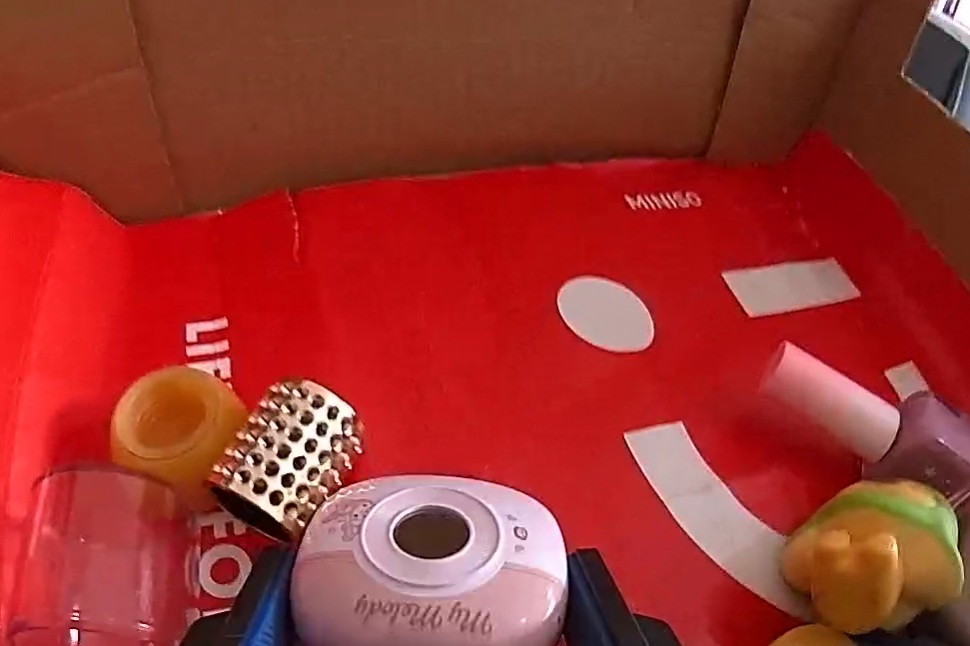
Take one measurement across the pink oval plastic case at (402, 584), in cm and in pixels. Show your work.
Actual size: about 4.9 cm
Edges: (291, 584), (567, 584)
Size in the image = 567 - 291 = 276 px
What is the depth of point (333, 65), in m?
0.172
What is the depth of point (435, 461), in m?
0.149
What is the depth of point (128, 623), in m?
0.105
